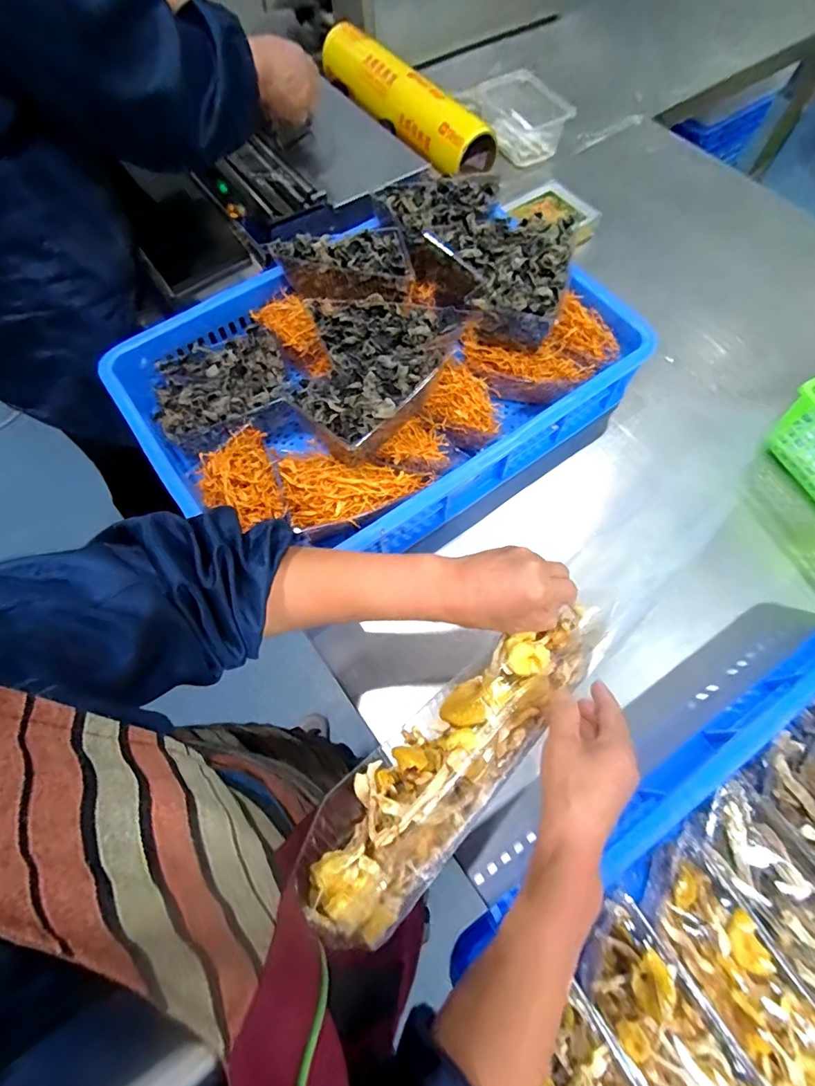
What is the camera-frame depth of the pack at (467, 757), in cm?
37.4
